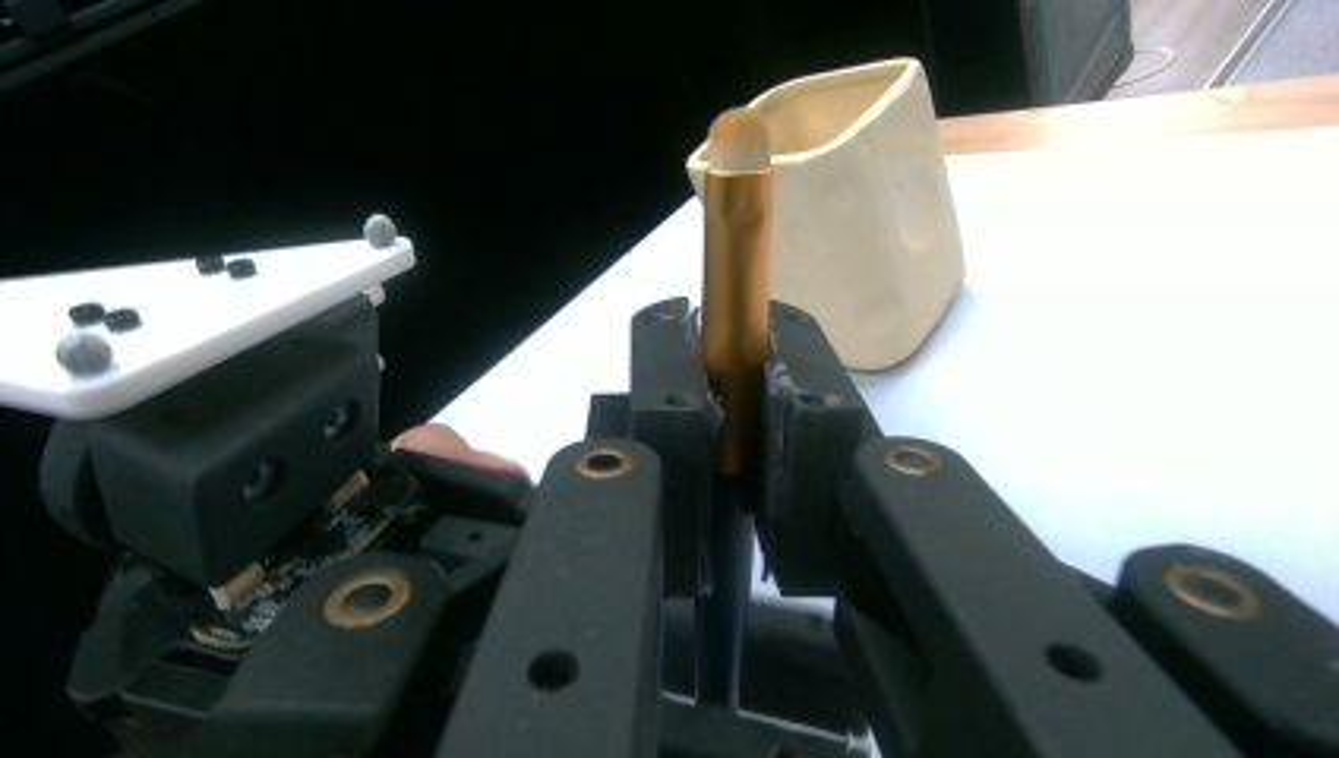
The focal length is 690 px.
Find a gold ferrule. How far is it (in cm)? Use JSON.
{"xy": [737, 194], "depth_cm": 8.6}
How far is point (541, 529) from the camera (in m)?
0.06
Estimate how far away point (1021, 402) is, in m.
0.26
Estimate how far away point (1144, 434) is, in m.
0.23
